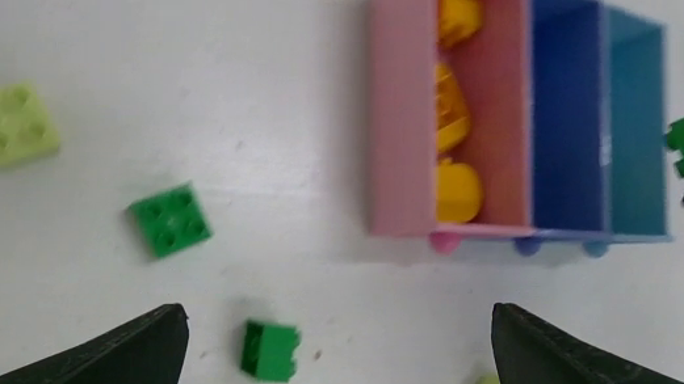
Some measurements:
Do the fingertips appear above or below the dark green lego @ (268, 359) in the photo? above
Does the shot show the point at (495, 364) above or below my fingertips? below
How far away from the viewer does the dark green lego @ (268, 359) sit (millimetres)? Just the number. 275
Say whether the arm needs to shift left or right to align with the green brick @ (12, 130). left
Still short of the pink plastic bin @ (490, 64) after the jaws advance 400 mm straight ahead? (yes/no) no
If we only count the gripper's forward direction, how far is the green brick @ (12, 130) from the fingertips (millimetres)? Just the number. 110
